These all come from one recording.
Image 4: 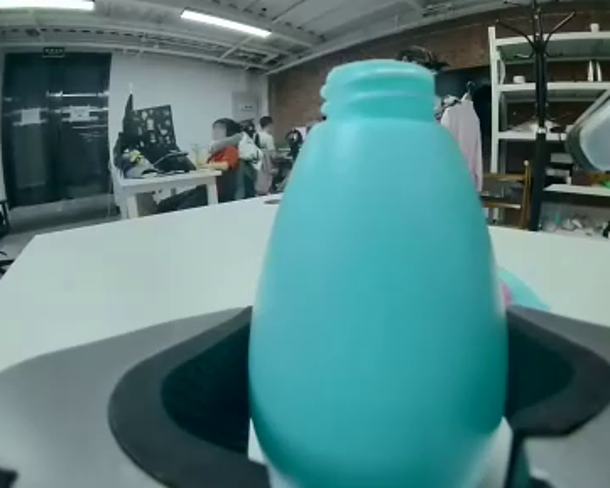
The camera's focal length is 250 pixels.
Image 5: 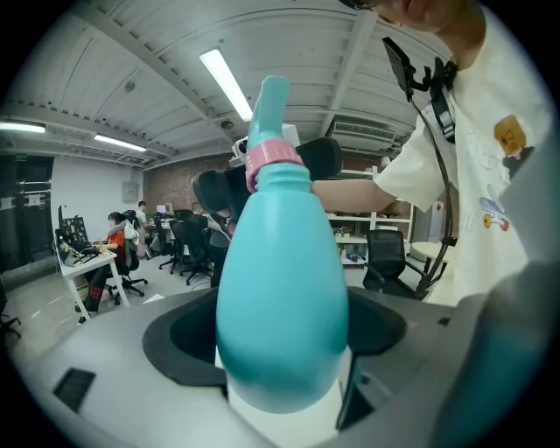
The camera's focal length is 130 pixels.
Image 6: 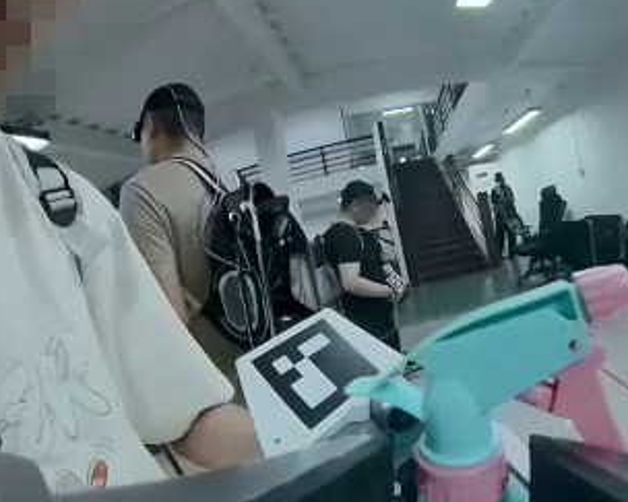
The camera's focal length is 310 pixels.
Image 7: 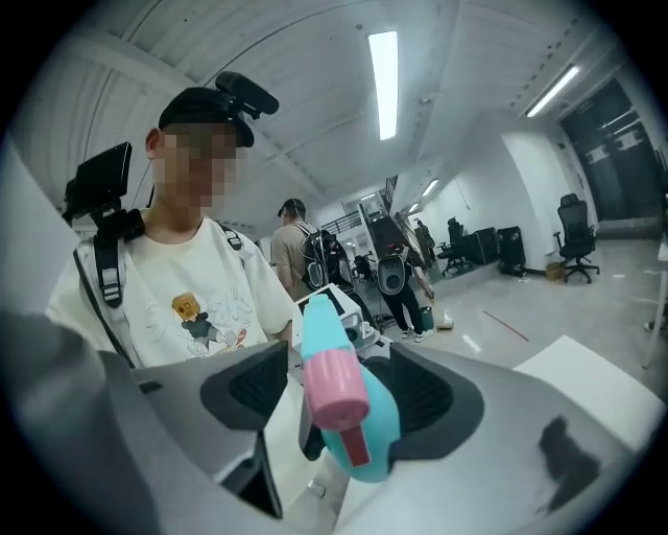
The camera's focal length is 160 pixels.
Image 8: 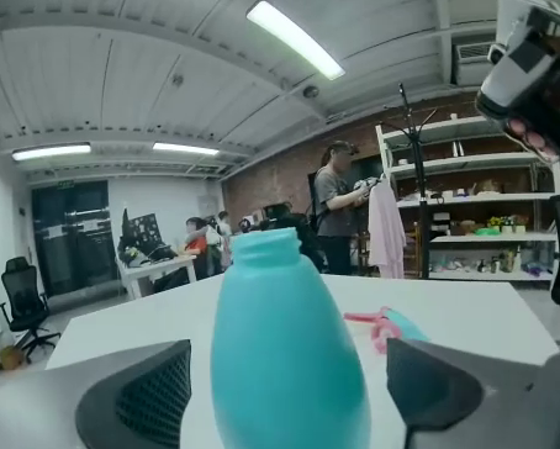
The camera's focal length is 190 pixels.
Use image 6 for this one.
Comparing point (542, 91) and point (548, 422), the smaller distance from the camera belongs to point (548, 422).
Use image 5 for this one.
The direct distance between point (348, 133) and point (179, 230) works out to 3.30 m.
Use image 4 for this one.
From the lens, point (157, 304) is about 0.24 m away.
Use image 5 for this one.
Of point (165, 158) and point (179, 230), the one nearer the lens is point (179, 230).
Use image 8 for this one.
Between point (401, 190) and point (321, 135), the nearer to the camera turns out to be point (401, 190).
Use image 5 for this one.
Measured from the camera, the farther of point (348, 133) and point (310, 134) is point (310, 134).
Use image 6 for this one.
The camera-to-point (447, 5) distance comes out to 2.06 m.
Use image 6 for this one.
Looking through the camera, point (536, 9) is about 1.79 m away.
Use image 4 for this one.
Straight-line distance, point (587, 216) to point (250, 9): 4.82 m.
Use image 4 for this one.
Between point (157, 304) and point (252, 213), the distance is 0.33 m.
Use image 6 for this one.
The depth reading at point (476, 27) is 2.30 m.
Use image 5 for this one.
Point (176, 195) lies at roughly 3.24 m from the camera.
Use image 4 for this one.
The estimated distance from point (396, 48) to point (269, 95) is 3.14 m.
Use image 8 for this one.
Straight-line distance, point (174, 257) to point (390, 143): 2.84 m.
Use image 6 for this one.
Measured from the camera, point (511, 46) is 2.36 m away.
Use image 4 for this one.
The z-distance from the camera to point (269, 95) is 4.98 m.
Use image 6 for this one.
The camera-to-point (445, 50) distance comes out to 2.72 m.
